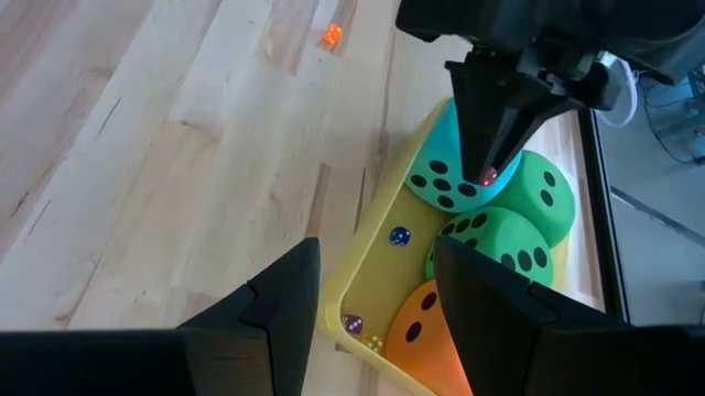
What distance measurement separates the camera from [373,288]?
312 millimetres

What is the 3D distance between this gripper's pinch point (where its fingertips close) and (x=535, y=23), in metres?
0.146

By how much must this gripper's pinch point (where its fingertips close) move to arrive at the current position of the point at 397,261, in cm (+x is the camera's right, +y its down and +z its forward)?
(3.3, 3.9, 22.2)

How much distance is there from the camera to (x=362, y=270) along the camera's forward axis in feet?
1.029

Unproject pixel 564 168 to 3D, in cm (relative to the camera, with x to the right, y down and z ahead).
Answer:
(30.7, -4.2, 51.2)

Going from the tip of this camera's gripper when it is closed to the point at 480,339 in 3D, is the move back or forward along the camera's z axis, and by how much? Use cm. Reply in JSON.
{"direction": "back", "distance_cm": 3.1}

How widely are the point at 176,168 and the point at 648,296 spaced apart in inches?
106.60

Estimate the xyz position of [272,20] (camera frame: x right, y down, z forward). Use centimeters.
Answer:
(-7.7, -17.8, 36.0)

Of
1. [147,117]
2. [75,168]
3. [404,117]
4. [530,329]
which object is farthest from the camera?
[404,117]

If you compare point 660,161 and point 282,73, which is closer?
point 282,73

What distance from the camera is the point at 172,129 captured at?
0.917 feet

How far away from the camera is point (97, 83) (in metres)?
0.266

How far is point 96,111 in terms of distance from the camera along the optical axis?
25.9 cm

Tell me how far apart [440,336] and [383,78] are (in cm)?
27.9

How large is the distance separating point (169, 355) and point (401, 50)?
0.450 metres

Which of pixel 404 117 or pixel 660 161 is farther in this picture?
pixel 660 161

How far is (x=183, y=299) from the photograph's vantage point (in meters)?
0.246

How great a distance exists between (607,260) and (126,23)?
592 millimetres

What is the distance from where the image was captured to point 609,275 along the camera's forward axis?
46.0cm

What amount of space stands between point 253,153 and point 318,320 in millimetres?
146

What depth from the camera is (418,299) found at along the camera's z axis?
0.973 ft

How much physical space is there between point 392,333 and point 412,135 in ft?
0.675

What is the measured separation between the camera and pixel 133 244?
24.3 cm

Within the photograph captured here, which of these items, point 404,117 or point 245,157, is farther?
point 404,117

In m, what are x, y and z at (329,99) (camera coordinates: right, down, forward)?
(-0.019, -0.098, 0.360)

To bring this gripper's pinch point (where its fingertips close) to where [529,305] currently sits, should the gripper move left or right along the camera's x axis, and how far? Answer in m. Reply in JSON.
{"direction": "right", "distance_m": 0.022}

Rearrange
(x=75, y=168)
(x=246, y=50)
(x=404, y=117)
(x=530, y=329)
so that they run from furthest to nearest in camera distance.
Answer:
(x=404, y=117) → (x=246, y=50) → (x=75, y=168) → (x=530, y=329)
